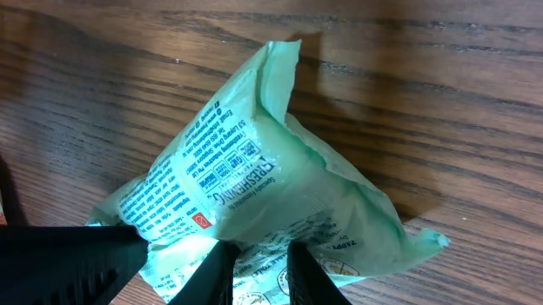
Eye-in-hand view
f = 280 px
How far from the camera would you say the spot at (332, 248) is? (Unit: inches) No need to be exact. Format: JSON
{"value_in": 3}
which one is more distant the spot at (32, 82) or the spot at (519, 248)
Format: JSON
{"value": "spot at (32, 82)"}
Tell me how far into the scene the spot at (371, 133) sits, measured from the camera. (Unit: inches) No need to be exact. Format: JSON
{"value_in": 3}
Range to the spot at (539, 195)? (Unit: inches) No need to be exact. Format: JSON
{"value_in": 3}
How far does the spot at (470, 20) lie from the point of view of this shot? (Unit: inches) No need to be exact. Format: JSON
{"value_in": 3}
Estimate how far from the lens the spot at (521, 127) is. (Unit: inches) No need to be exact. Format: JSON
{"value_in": 3}
